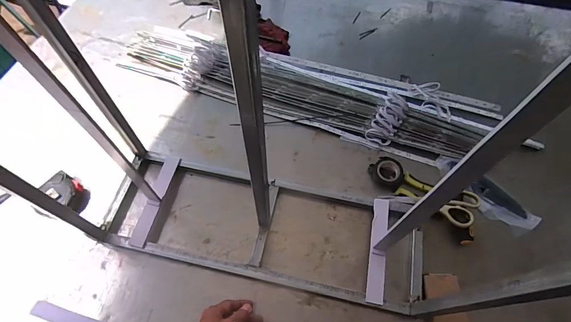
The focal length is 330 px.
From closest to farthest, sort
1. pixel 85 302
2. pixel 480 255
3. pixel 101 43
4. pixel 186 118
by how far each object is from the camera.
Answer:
pixel 85 302 → pixel 480 255 → pixel 186 118 → pixel 101 43

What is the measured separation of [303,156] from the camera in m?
0.739

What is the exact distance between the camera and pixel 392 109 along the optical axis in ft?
2.402

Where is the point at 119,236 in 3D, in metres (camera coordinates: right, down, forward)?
(-0.315, 0.142, 0.625)

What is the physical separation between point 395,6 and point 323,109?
436mm

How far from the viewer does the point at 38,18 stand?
0.394 metres

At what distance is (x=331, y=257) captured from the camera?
63.6 cm

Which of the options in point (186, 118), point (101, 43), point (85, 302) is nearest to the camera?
point (85, 302)

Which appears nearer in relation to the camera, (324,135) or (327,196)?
(327,196)

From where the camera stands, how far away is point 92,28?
35.03 inches

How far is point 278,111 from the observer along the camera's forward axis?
778 millimetres

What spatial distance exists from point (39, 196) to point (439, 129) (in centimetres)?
74.4

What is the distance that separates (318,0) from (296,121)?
16.75 inches

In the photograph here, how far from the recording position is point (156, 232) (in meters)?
0.637

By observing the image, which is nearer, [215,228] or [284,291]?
[284,291]

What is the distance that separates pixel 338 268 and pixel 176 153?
0.420m

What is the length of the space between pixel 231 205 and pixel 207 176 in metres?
0.089

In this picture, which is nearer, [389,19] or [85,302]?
[85,302]

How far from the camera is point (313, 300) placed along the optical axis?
1.939 feet

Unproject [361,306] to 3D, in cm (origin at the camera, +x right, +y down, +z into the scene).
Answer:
(13.4, 25.6, 57.9)

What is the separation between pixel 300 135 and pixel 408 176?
0.828ft

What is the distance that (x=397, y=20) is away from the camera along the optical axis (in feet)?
3.055

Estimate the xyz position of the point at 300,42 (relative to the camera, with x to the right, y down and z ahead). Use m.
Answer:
(0.041, -0.322, 0.900)
